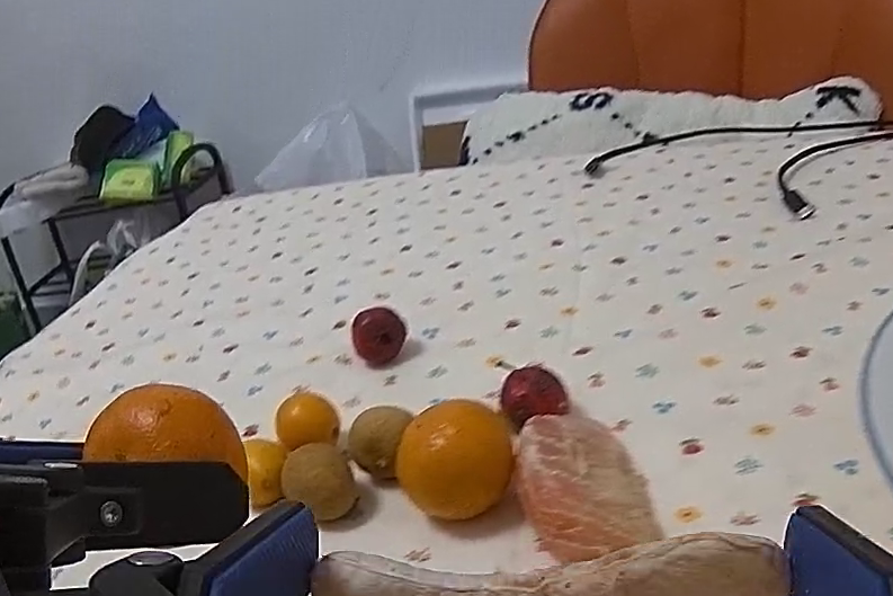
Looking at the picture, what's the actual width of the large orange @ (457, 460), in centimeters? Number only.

3.8

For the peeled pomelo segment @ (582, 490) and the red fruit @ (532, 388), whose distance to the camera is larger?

red fruit

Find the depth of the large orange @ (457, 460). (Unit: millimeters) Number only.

254

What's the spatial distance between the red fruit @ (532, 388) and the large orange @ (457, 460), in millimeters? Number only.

52

